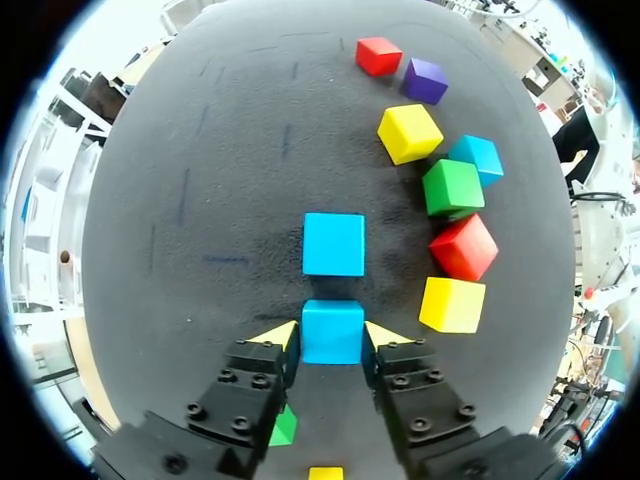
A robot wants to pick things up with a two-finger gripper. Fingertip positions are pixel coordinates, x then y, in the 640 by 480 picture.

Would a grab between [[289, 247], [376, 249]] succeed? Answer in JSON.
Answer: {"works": true}

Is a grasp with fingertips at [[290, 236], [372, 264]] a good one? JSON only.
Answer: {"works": true}

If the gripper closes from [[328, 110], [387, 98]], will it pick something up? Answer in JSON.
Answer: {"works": false, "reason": "misses"}

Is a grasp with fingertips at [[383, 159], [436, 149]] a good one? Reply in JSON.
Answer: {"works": true}

